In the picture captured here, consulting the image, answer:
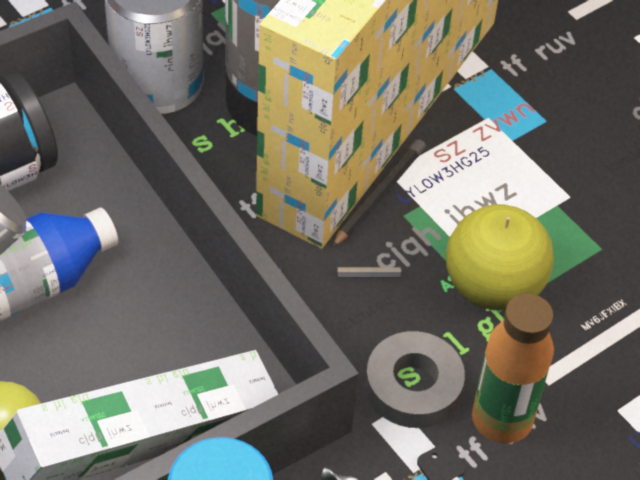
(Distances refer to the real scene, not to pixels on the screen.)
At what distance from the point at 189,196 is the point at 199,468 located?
29.5cm

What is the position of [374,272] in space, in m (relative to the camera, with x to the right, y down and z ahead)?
(0.040, 0.024, 1.188)

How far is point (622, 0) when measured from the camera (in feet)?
4.542

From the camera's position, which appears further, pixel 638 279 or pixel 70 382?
pixel 638 279

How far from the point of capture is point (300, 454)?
1091 millimetres

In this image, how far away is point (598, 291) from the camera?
119.4cm

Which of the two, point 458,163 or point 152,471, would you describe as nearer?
point 152,471

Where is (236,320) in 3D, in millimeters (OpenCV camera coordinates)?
(-60, 58, 1161)

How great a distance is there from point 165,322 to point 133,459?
5.86 inches

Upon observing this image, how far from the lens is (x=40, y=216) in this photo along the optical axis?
44.94 inches

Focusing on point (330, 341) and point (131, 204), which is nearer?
point (330, 341)

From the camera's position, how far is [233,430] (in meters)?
1.022

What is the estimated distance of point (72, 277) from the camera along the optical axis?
3.737 ft

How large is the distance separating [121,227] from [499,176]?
0.297m

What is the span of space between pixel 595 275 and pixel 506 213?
104mm

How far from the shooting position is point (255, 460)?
92.0 centimetres

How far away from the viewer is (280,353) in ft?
3.712

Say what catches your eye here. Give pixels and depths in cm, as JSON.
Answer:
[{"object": "bottle", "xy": [51, 257], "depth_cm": 112.5}, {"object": "pencil", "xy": [380, 191], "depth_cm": 123.1}]
